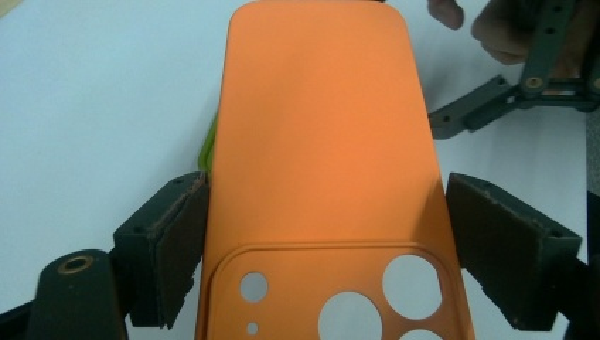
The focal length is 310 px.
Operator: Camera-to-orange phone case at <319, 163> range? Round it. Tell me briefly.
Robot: It's roughly 0.09 meters from the lens.
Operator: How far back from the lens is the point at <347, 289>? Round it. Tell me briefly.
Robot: The camera is 0.07 meters from the point at <347, 289>.
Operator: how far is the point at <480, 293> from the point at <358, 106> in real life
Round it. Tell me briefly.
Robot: I get 0.17 meters.
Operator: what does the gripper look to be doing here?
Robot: gripping a phone case
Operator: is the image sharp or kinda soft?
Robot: a bit soft and grainy
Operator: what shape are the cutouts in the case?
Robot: round holes
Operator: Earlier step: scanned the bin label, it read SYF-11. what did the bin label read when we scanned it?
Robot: SYF-11
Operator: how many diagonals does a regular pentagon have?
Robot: A regular pentagon has five diagonals.
